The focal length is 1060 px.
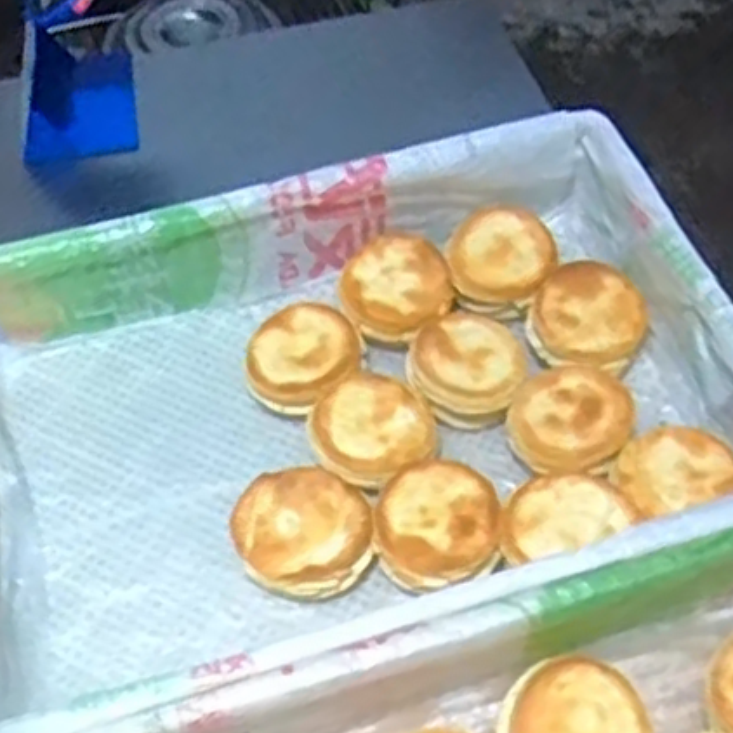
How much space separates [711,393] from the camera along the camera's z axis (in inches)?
32.28

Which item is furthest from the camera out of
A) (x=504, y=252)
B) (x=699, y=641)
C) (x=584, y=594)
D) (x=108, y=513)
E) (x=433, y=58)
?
(x=433, y=58)

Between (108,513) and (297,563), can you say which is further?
(108,513)

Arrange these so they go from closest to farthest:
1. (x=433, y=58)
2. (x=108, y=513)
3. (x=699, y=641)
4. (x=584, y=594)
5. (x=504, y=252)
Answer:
(x=584, y=594) → (x=699, y=641) → (x=108, y=513) → (x=504, y=252) → (x=433, y=58)

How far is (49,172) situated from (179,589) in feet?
1.67

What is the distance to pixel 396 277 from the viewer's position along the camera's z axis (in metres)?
0.93

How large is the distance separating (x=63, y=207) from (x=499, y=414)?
538 mm

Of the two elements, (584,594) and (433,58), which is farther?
(433,58)

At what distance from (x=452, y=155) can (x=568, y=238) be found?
0.528 feet

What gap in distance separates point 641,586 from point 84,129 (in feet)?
2.48

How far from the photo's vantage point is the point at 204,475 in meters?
0.86

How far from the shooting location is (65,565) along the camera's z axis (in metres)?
0.81

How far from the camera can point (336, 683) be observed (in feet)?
2.09

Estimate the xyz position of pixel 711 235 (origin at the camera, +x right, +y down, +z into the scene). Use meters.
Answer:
(0.812, -0.309, 2.478)

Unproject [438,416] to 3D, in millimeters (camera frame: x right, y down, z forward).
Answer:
(60, 41, 869)

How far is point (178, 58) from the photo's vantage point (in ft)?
3.78

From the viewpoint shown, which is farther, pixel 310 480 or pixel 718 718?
pixel 310 480

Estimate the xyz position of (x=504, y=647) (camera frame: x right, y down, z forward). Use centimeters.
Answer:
(8.7, 17.7, 65.9)

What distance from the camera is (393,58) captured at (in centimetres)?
114.5

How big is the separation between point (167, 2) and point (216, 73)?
3.068 ft

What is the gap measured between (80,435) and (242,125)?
43.6 cm

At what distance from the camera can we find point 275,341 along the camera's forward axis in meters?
0.90

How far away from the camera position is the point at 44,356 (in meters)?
0.94
